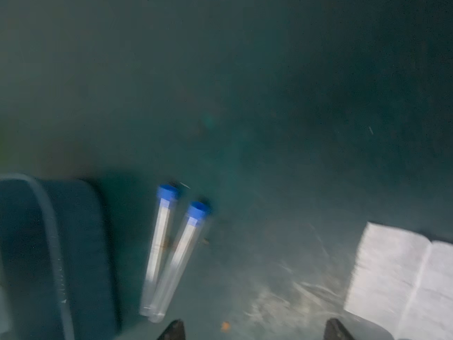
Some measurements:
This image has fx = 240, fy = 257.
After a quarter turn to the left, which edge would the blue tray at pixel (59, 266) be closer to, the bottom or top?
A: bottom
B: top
A
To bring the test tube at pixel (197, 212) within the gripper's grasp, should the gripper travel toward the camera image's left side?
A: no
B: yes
B
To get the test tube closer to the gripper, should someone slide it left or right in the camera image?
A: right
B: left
A
